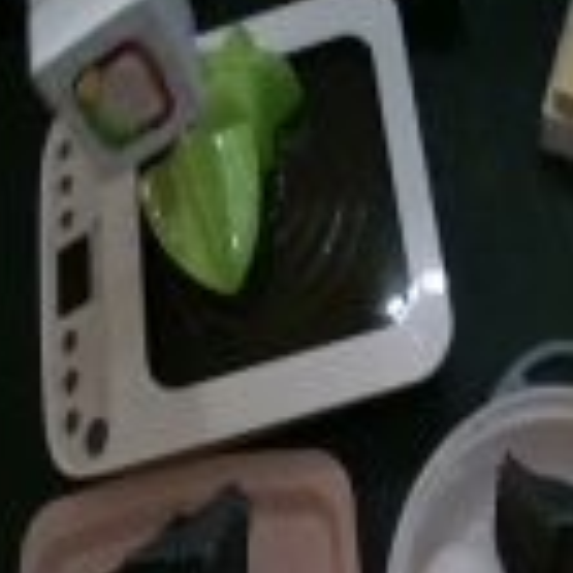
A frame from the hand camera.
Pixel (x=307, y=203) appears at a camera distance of 36 centimeters.
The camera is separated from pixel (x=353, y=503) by 33 centimeters.
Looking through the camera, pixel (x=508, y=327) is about 35 centimeters away.
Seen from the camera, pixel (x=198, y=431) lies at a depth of 33 centimeters.
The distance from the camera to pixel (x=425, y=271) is 33 centimeters.
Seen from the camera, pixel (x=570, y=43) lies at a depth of 35 centimeters.
